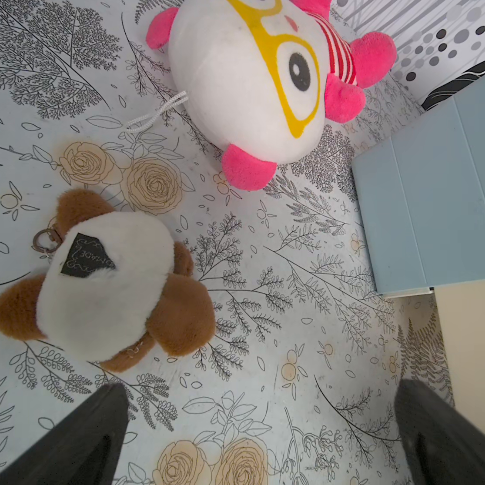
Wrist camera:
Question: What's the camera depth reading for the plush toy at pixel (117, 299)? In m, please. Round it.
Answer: about 0.14 meters

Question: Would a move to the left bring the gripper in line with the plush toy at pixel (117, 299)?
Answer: yes

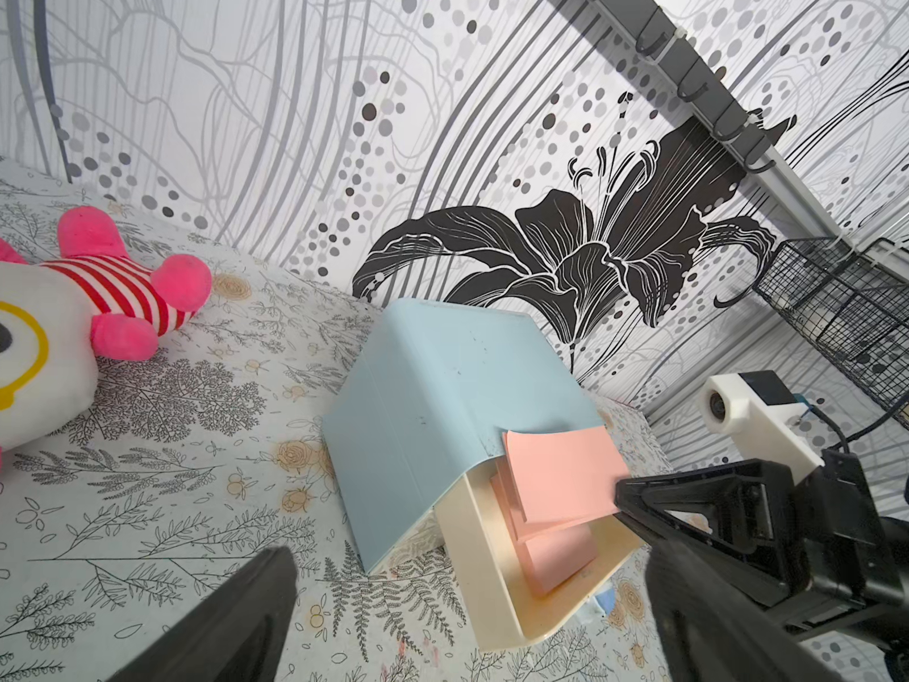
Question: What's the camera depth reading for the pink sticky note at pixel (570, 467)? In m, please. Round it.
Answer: about 0.24 meters

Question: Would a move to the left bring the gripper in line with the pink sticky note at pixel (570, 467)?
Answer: no

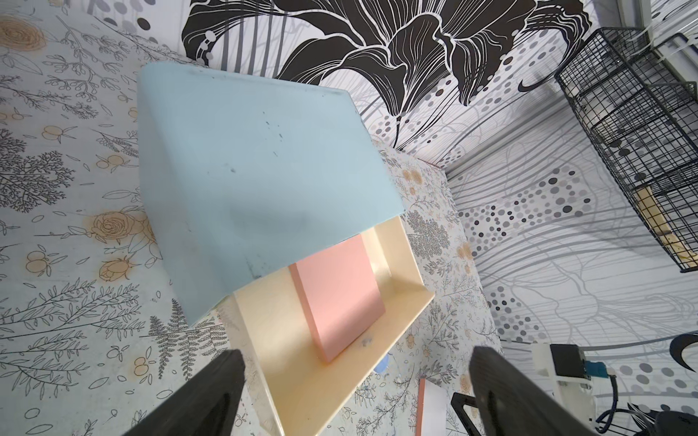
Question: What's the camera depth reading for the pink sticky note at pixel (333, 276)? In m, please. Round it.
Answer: about 0.21 meters

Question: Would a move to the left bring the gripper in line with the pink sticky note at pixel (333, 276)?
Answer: yes

